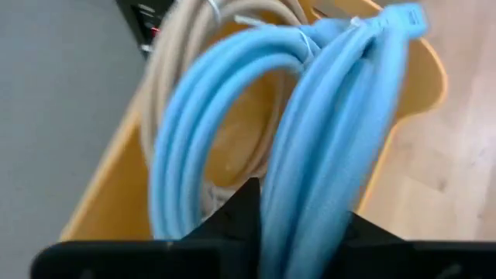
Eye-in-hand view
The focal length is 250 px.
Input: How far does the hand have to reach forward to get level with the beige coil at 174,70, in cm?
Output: 0.8 cm
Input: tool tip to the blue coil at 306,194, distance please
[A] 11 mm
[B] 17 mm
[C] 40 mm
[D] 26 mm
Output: C
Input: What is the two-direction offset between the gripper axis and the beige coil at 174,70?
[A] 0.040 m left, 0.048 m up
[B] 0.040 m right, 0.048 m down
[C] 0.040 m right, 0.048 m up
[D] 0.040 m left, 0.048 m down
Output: A
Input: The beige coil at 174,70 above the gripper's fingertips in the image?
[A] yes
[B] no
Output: A
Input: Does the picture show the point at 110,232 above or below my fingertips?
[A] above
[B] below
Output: B
